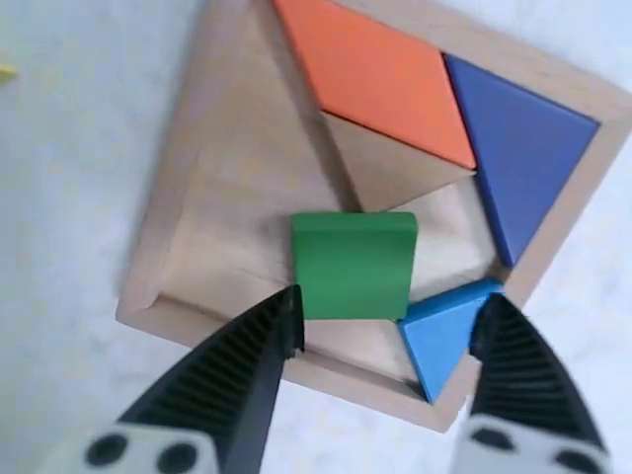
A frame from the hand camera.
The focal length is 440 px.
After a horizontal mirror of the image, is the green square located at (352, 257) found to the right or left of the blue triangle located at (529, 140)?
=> Right
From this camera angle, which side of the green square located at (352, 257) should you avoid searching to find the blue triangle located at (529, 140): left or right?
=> Left
